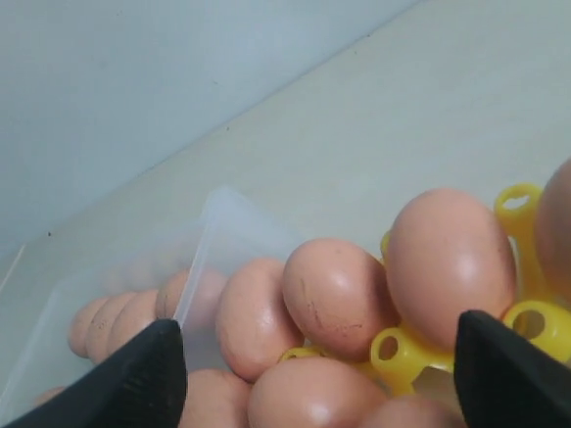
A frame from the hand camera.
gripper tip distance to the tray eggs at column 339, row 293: 5.9 cm
